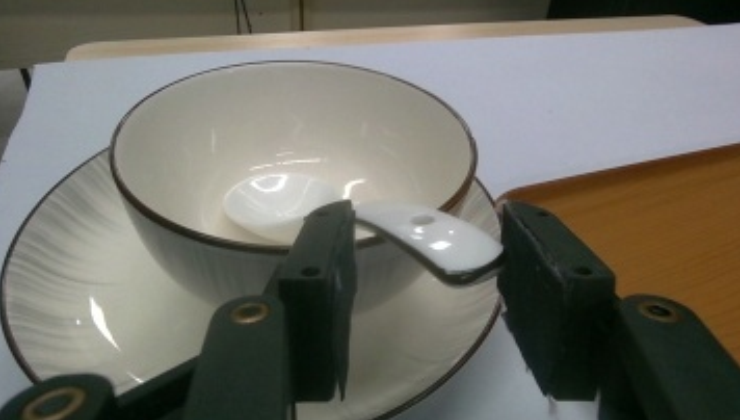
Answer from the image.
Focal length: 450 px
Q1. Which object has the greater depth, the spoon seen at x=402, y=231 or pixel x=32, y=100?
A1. Pixel x=32, y=100.

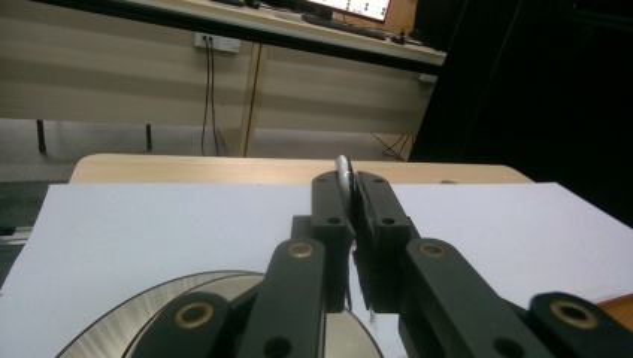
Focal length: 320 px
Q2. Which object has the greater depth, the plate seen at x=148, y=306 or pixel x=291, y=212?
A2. Pixel x=291, y=212.

